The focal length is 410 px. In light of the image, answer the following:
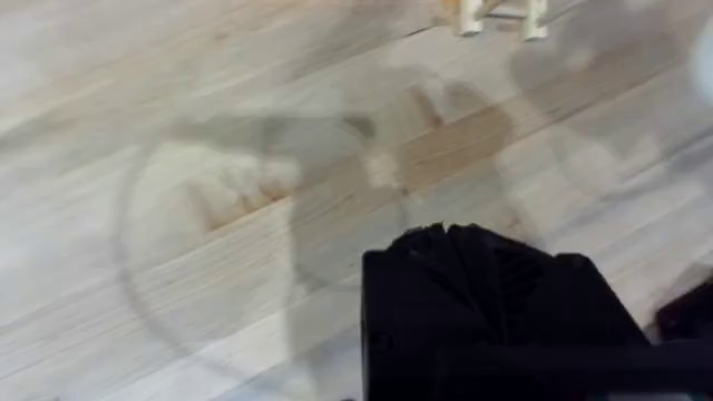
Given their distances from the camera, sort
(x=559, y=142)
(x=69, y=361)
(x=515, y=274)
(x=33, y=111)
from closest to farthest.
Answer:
1. (x=515, y=274)
2. (x=33, y=111)
3. (x=69, y=361)
4. (x=559, y=142)

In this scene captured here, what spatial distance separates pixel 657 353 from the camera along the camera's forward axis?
107mm

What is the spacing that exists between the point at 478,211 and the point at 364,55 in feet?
0.612

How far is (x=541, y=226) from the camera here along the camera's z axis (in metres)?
0.420

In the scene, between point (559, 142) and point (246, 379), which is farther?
point (559, 142)

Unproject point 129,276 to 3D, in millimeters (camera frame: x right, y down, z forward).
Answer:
(-190, 62, 345)

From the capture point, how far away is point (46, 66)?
12.56 inches

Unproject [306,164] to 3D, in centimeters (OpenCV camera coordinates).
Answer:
(-4.2, -3.7, 36.8)

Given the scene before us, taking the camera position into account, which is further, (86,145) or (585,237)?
(585,237)

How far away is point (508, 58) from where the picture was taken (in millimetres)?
401

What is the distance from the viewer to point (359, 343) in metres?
0.391

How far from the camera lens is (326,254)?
14.90 inches

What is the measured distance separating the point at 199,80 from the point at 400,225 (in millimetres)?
221

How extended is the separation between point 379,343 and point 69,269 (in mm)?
321

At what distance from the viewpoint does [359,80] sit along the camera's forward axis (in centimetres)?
37.2

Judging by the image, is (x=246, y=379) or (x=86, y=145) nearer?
(x=86, y=145)

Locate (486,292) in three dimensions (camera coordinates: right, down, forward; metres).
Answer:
(0.050, 0.033, 0.153)

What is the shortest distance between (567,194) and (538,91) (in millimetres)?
111

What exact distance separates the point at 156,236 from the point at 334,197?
158 millimetres

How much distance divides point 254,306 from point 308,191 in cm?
11.6

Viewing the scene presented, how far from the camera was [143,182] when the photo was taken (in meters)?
0.341

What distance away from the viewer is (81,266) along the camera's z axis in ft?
1.107

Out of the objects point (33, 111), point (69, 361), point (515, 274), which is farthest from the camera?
point (69, 361)
